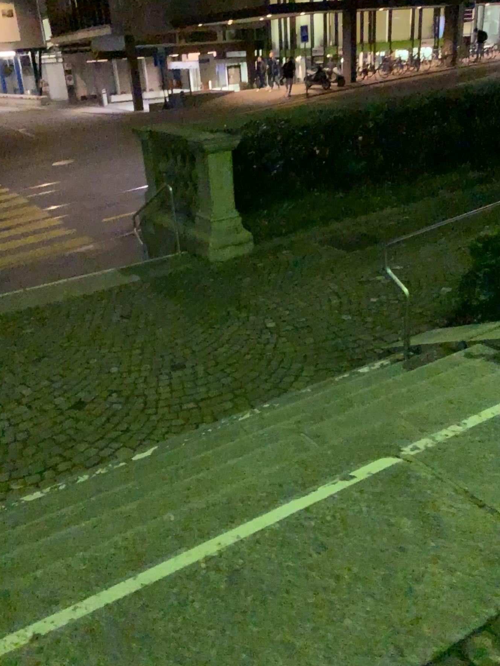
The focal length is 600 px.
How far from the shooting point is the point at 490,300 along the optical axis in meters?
4.78

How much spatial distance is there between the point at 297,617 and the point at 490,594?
54 centimetres

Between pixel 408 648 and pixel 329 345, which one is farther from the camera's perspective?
pixel 329 345

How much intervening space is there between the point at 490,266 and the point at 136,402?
295cm

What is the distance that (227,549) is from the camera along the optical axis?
6.32 ft

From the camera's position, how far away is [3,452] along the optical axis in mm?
3954

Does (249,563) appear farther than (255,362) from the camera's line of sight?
No

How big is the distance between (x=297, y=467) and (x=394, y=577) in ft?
2.75

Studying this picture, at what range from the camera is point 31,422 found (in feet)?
14.0

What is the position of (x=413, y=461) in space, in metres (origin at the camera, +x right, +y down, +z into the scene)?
(0.61, 0.48, 2.26)

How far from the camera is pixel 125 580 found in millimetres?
1839

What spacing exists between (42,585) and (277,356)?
304 centimetres

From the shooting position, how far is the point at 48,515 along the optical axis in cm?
284

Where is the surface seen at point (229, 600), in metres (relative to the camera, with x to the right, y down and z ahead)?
(-0.06, 0.76, 1.72)

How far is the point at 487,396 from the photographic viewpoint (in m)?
2.83

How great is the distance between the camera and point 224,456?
10.1 ft

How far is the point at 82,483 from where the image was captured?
3.26 m

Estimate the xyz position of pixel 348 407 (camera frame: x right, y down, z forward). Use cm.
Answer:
(53, 40, 325)

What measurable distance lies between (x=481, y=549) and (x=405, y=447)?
61cm

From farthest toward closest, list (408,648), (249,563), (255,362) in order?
(255,362), (249,563), (408,648)

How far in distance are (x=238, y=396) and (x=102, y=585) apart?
2.52 metres

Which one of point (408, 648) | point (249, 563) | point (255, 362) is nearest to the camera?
point (408, 648)
